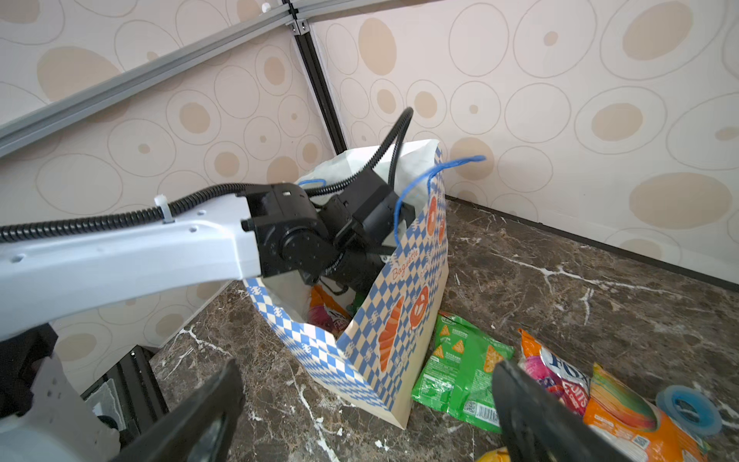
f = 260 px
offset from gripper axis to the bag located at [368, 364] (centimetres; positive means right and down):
[0.1, 13.0]
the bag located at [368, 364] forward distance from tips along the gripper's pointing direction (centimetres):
10.2
